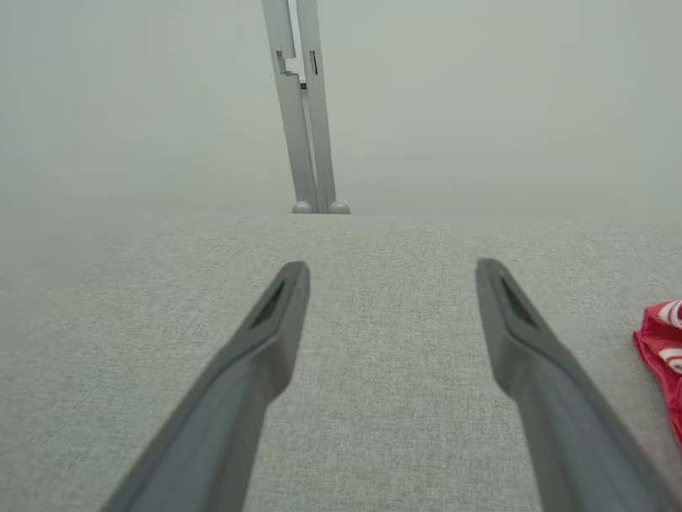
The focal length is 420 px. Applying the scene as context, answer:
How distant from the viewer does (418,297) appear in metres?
0.321

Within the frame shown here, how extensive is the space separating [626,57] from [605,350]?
1.701 feet

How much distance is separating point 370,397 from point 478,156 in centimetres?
54.5

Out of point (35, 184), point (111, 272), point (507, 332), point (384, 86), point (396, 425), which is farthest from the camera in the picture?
point (35, 184)

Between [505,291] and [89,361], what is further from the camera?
[89,361]

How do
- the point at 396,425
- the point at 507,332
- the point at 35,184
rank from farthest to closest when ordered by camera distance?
the point at 35,184
the point at 396,425
the point at 507,332

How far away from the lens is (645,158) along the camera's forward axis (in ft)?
2.058

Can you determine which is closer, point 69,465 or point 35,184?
point 69,465

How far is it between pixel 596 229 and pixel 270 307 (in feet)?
1.353

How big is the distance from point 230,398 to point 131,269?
35.9cm

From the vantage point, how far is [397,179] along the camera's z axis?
0.736 m

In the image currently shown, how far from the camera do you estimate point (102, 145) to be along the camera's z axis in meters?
0.811

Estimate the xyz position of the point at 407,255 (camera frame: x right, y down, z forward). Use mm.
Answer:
(60, 0, 373)

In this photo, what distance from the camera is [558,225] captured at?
410mm

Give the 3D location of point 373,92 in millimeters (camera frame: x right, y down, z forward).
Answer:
(52, -264, 662)

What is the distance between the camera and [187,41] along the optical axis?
0.675m

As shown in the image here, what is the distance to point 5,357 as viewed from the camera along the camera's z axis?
308mm

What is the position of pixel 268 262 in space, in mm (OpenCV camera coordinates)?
(-64, 6, 379)

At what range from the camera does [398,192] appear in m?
0.749

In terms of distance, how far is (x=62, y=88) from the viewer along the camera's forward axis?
76.2 cm

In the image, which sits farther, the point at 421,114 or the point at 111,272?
the point at 421,114

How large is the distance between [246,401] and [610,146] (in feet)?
2.430

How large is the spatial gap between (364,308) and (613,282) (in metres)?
0.205
